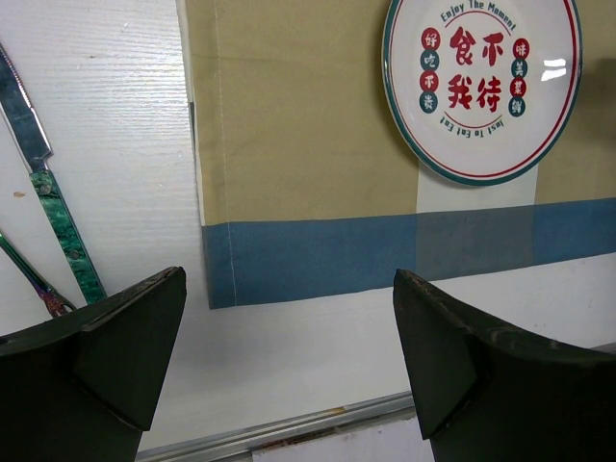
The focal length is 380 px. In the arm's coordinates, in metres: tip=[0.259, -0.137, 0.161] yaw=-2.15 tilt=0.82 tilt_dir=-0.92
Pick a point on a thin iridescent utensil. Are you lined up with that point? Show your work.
Thin iridescent utensil: at (38, 281)
Where the gripper would land if lowered vertically: (231, 233)
Gap right in the image ≈ -0.131 m
Gap up in the image ≈ -0.028 m
Image right, in the arm's axes = (cos(yaw), sin(yaw)) = (cos(-2.15), sin(-2.15)) = (-0.547, -0.837)
Image up, in the arm's axes = (-sin(yaw), cos(yaw)) = (0.837, -0.547)
Move = gap right × image right + gap up × image up = -0.131 × (-0.547, -0.837) + (-0.028) × (0.837, -0.547) = (0.048, 0.125) m
Goal = tip + move = (0.259, -0.137) + (0.048, 0.125) = (0.307, -0.012) m
Distance to move = √(0.048² + 0.125²) = 0.134 m
Lined up (within 0.02 m)? 0.134 ≥ 0.02, so no
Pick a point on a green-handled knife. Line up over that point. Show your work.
Green-handled knife: at (58, 226)
Where the gripper would land if lowered vertically: (231, 233)
Gap right in the image ≈ -0.116 m
Gap up in the image ≈ 0.009 m
Image right, in the arm's axes = (cos(yaw), sin(yaw)) = (cos(-2.15), sin(-2.15)) = (-0.547, -0.837)
Image up, in the arm's axes = (-sin(yaw), cos(yaw)) = (0.837, -0.547)
Move = gap right × image right + gap up × image up = -0.116 × (-0.547, -0.837) + 0.009 × (0.837, -0.547) = (0.071, 0.092) m
Goal = tip + move = (0.259, -0.137) + (0.071, 0.092) = (0.330, -0.045) m
Distance to move = √(0.071² + 0.092²) = 0.116 m
Lined up before the move (within 0.02 m)? 0.116 ≥ 0.02, so no
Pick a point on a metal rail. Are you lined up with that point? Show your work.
Metal rail: at (289, 423)
Where the gripper would land if lowered vertically: (231, 233)
Gap right in the image ≈ 0.047 m
Gap up in the image ≈ -0.174 m
Image right, in the arm's axes = (cos(yaw), sin(yaw)) = (cos(-2.15), sin(-2.15)) = (-0.547, -0.837)
Image up, in the arm's axes = (-sin(yaw), cos(yaw)) = (0.837, -0.547)
Move = gap right × image right + gap up × image up = 0.047 × (-0.547, -0.837) + (-0.174) × (0.837, -0.547) = (-0.171, 0.056) m
Goal = tip + move = (0.259, -0.137) + (-0.171, 0.056) = (0.088, -0.081) m
Distance to move = √((-0.171)² + 0.056²) = 0.180 m
Lined up (within 0.02 m)? 0.180 ≥ 0.02, so no
